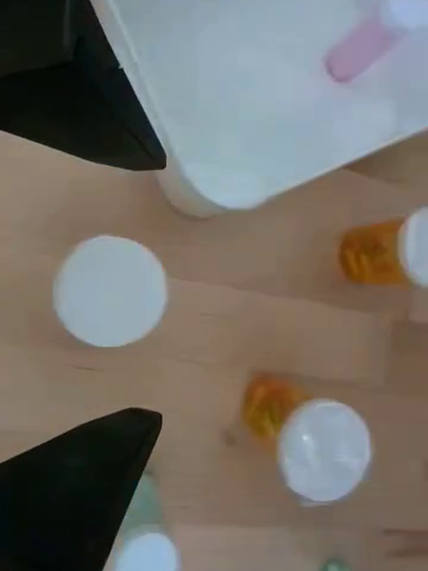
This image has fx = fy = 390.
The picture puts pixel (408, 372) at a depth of 27.3 centimetres.
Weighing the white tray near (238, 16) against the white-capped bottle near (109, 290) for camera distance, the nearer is the white-capped bottle.
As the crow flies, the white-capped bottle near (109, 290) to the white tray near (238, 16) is 19.6 centimetres.
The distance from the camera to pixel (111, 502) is 7.6 centimetres.
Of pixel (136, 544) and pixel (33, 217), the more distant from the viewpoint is pixel (33, 217).
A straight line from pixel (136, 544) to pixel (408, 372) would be 20.3 centimetres long.
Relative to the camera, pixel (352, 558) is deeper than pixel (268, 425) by 5.4 centimetres.
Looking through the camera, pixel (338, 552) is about 26.2 centimetres away.
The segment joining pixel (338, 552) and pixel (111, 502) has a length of 24.9 centimetres.
